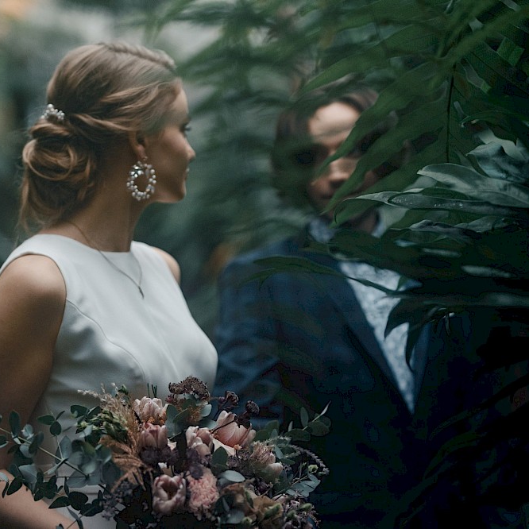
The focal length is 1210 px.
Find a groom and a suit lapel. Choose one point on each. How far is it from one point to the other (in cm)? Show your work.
Groom: pixel (328, 335), depth ≈ 189.5 cm
Suit lapel: pixel (349, 309), depth ≈ 200.4 cm
Difference across the image ≈ 6.1 cm
Depth difference = 200.4 − 189.5 = 10.9 cm
Distance = √(difference across the image² + depth difference²) = √(6.1² + 10.9²) = 12.5 cm
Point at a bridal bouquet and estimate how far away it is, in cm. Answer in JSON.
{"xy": [169, 462], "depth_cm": 149.2}
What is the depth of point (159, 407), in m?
1.56
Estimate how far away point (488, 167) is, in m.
1.43
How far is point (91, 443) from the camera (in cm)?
151.2
